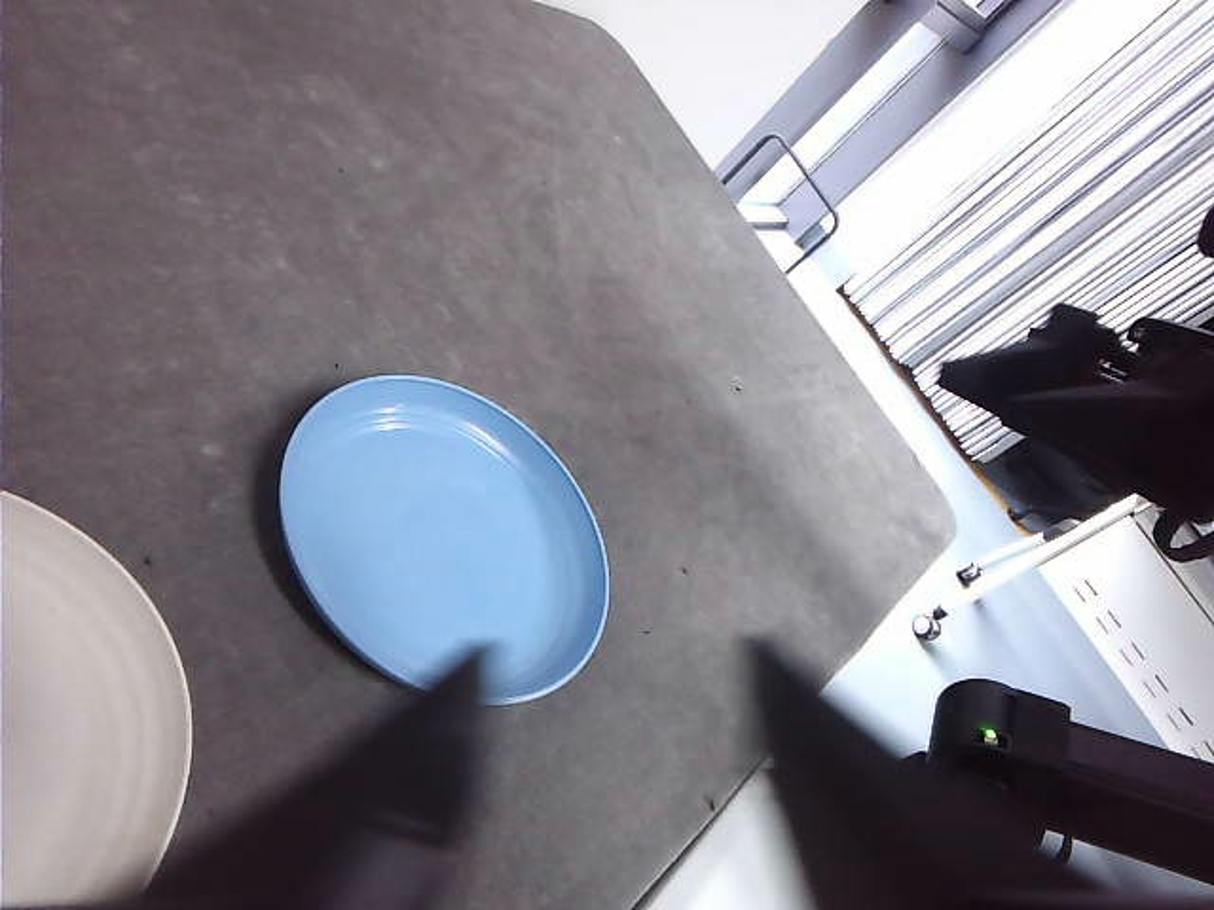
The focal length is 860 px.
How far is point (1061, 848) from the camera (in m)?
0.509
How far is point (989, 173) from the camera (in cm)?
315.8
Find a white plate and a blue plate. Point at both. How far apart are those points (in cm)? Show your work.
White plate: pixel (95, 719), depth ≈ 32.9 cm
Blue plate: pixel (441, 529), depth ≈ 48.1 cm
Offset across the image ≈ 11.5 cm
Depth offset = 48.1 - 32.9 = 15.2 cm
Straight-line distance = √(offset across the image² + depth offset²) = √(11.5² + 15.2²) = 19.1 cm
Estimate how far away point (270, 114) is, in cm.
59.3
